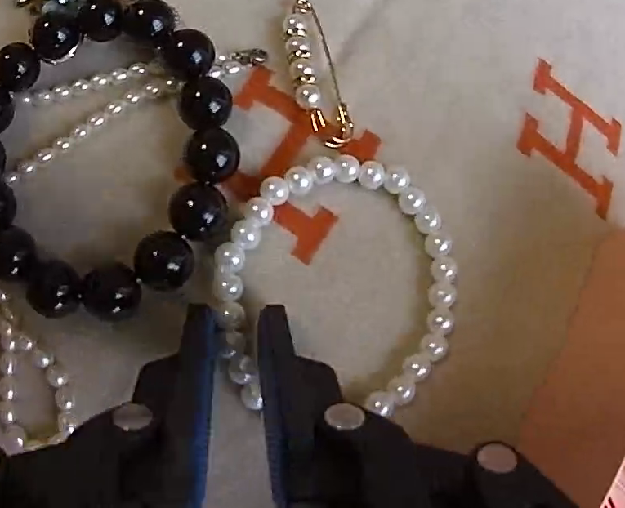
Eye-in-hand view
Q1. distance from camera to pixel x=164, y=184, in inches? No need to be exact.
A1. 5 in

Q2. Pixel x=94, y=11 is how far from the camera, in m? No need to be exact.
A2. 0.12 m

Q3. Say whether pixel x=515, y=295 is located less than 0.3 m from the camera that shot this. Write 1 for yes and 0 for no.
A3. 1

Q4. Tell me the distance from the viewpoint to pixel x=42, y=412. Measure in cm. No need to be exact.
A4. 12 cm

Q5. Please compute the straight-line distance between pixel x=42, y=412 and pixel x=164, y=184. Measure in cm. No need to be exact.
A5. 7 cm

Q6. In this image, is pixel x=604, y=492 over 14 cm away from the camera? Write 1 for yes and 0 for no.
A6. 0

